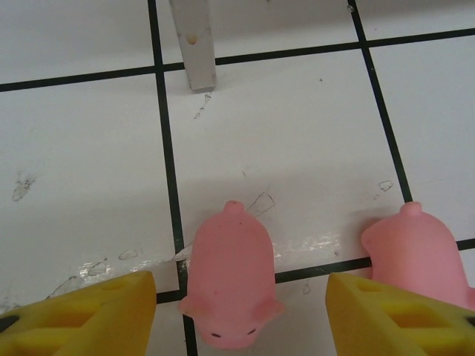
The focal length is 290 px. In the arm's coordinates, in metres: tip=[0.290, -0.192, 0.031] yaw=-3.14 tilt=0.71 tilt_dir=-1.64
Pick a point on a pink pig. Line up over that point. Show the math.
Pink pig: pixel (230, 300)
Spot straight below the gripper: (240, 286)
Offset right in the picture: about -0.003 m
Offset up in the picture: about -0.004 m
Picture right, in the arm's axes = (cos(yaw), sin(yaw)) = (cos(-3.14), sin(-3.14)) = (-1.000, -0.002)
Picture up, in the arm's axes = (-sin(yaw), cos(yaw)) = (0.002, -1.000)
Move = offset right * picture right + offset up * picture up = -0.003 * (-1.000, -0.002) + (-0.004) * (0.002, -1.000) = (0.003, 0.004) m
Target = tip + move = (0.290, -0.192) + (0.003, 0.004) = (0.293, -0.188) m
Distance to move = sqrt(0.003^2 + 0.004^2) = 0.005 m
Lined up to begin with (within 0.02 m)? 0.005 < 0.02, so yes
